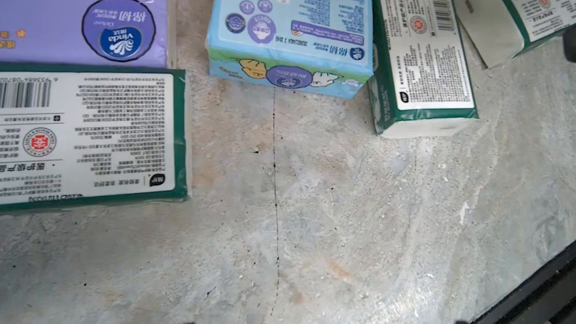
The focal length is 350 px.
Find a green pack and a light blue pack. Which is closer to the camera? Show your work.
Green pack: at (47, 137), depth ≈ 21.5 cm
Light blue pack: at (292, 16), depth ≈ 28.3 cm
Depths: 21.5 < 28.3
Closer to the camera: green pack
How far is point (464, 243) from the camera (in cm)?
34.3
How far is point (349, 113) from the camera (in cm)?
34.1
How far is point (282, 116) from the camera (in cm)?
32.1
